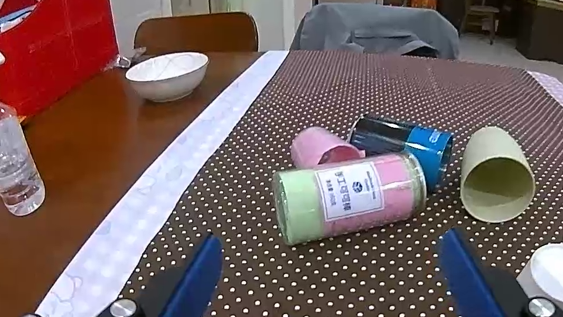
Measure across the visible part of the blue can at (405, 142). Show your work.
Physical span ≈ 11.2 cm
Endpoints: (360, 117), (446, 165)
Span in pixels = √((446 - 360)² + (165 - 117)²) = 98 px
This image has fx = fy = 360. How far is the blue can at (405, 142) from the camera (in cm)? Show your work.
Depth = focal length · physical span / span in pixels = 360 · 11.2 / 98 = 41.1 cm
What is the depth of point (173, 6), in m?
2.165
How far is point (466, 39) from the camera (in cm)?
397.6
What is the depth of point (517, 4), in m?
3.814
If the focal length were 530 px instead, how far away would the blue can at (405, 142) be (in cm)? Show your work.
Depth = focal length · physical span / span in pixels = 530 · 11.2 / 98 = 60.6 cm
